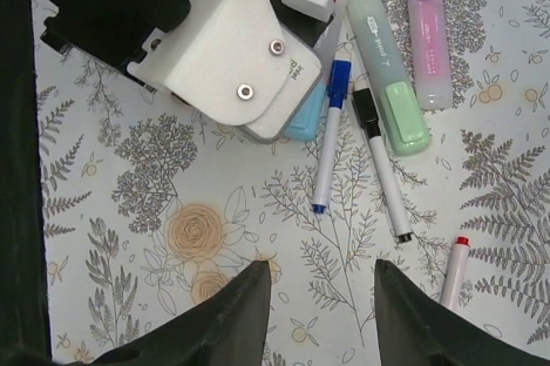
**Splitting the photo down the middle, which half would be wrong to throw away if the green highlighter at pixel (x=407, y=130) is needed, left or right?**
right

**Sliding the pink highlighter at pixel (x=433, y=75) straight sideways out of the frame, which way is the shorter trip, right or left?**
right

